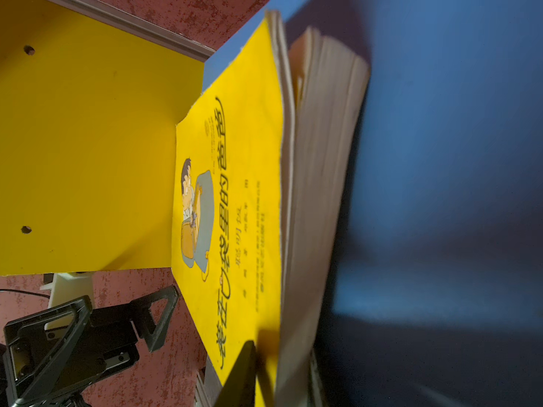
### tool tip to the yellow book seen at x=263, y=146, distance please
Reply in plain English.
The gap is 7.3 cm.

